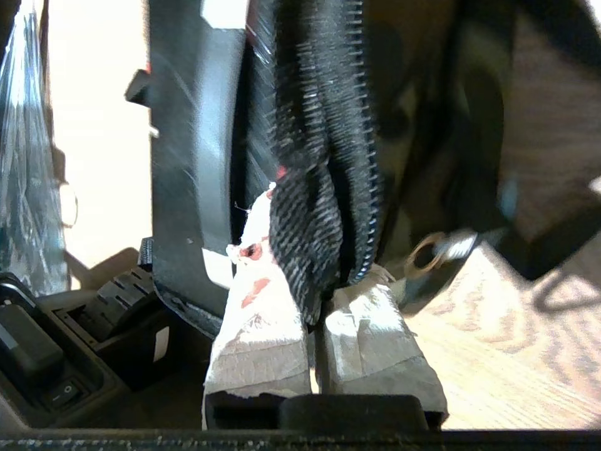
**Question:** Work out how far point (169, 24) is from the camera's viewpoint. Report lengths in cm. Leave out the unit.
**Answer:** 23.9

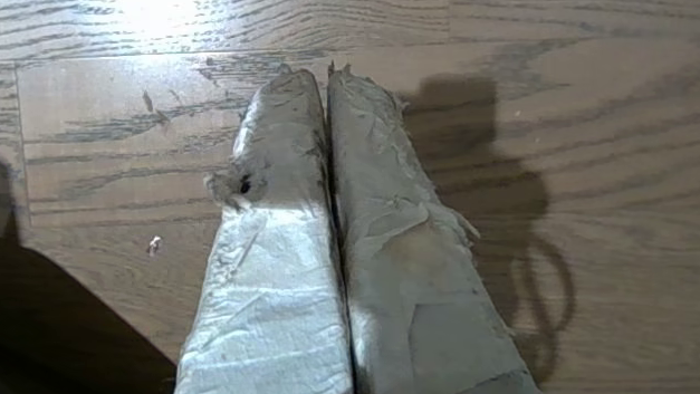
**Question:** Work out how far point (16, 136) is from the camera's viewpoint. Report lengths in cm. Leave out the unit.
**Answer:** 51.8

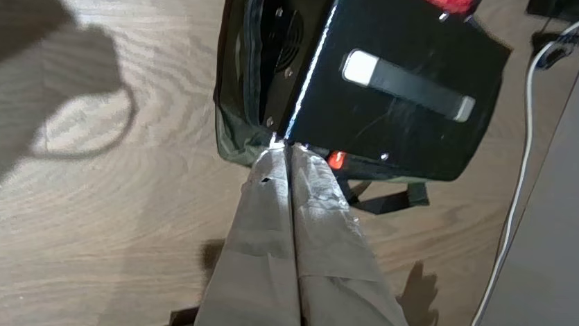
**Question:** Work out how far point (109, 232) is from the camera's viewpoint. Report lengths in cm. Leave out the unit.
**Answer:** 50.6

